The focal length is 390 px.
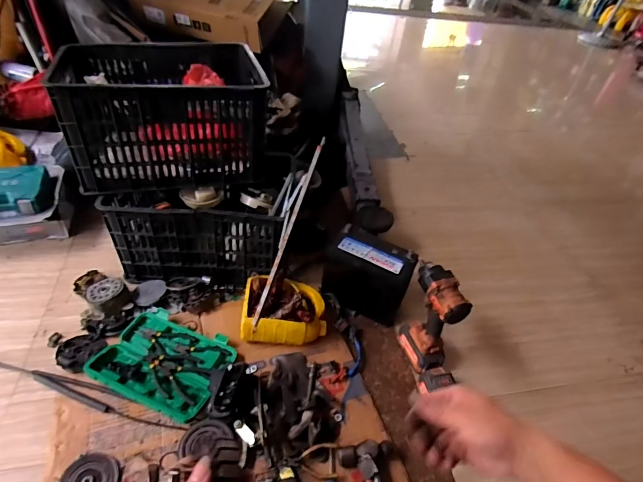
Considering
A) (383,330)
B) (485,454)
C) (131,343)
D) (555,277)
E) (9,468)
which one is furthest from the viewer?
(555,277)

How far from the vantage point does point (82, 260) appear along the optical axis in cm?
123.5

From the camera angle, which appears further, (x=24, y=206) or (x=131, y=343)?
(x=24, y=206)

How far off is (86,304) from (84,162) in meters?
0.394

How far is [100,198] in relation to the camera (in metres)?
1.028

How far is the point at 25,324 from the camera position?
1.055 m

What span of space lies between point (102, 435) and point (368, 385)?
2.041 ft

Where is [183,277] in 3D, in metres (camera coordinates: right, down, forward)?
(-0.420, 0.112, 1.184)

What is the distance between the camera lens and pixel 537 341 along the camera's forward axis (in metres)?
1.207

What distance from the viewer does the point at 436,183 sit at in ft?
5.372

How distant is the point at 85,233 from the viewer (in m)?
1.339

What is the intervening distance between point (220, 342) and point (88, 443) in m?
0.342

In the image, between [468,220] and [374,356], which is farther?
[468,220]

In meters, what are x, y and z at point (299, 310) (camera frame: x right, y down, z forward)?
(-0.057, 0.180, 1.002)

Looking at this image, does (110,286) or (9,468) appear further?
(110,286)

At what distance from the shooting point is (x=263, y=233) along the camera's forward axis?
1076mm

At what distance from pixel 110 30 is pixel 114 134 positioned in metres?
0.956

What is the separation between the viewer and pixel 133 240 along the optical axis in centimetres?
108.2

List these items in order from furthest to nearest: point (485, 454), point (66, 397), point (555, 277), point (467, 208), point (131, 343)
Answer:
point (467, 208) → point (555, 277) → point (131, 343) → point (66, 397) → point (485, 454)

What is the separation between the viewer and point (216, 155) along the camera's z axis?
105.7 cm

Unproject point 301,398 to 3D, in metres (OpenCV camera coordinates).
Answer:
(-0.049, 0.380, 0.942)

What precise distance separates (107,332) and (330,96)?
4.510ft

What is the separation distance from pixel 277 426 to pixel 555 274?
1.136 meters
